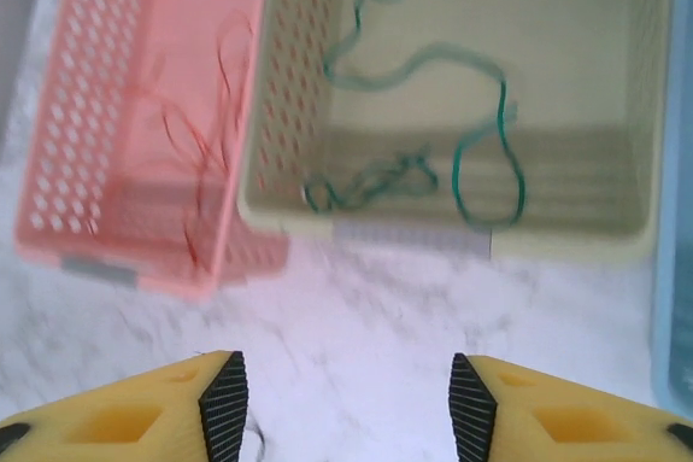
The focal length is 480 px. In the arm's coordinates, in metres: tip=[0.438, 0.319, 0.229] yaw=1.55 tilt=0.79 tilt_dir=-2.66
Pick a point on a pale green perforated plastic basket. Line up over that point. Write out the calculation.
Pale green perforated plastic basket: pixel (563, 9)
Where the gripper would land: (505, 325)
Offset right in the picture ≈ 0.048 m
Offset up in the picture ≈ 0.187 m
Picture right, in the arm's axes = (cos(yaw), sin(yaw)) = (cos(1.55), sin(1.55)) = (0.021, 1.000)
Picture up, in the arm's axes = (-sin(yaw), cos(yaw)) = (-1.000, 0.021)
Move = offset right * picture right + offset up * picture up = 0.048 * (0.021, 1.000) + 0.187 * (-1.000, 0.021) = (-0.186, 0.052) m
New position = tip + move = (0.438, 0.319) + (-0.186, 0.052) = (0.252, 0.371) m
Distance to move = sqrt((-0.186)^2 + 0.052^2) = 0.193 m
Already lined up (within 0.02 m)? 0.193 >= 0.02, so no
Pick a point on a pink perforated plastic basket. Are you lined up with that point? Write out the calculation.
Pink perforated plastic basket: pixel (81, 117)
Where the gripper would land: (505, 325)
Offset right in the picture ≈ -0.328 m
Offset up in the picture ≈ 0.163 m
Picture right, in the arm's axes = (cos(yaw), sin(yaw)) = (cos(1.55), sin(1.55)) = (0.021, 1.000)
Picture up, in the arm's axes = (-sin(yaw), cos(yaw)) = (-1.000, 0.021)
Move = offset right * picture right + offset up * picture up = -0.328 * (0.021, 1.000) + 0.163 * (-1.000, 0.021) = (-0.170, -0.325) m
New position = tip + move = (0.438, 0.319) + (-0.170, -0.325) = (0.268, -0.006) m
Distance to move = sqrt((-0.170)^2 + (-0.325)^2) = 0.367 m
Lined up (within 0.02 m)? 0.367 >= 0.02, so no
